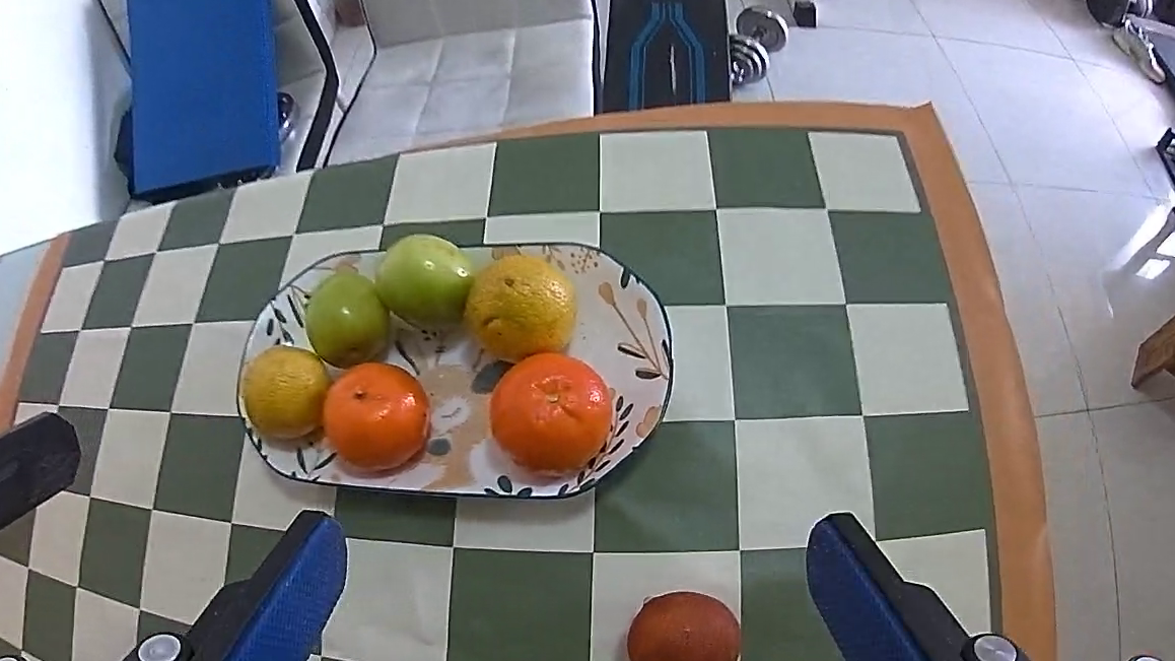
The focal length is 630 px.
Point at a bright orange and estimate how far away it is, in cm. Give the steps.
Pixel: (553, 401)
Edge pixels: (509, 369), (594, 455)
Size in the image = √((594 − 509)² + (455 − 369)²) = 121 px
Real size ≈ 6.2 cm
Depth = focal length × real size / size in the image = 630 × 6.2 / 121 = 32.3 cm
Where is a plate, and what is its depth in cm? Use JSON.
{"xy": [620, 332], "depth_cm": 37.4}
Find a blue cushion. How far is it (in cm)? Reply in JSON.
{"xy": [198, 2], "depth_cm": 78.3}
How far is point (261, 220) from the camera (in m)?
0.472
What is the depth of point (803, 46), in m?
1.504
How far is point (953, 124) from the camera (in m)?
1.343
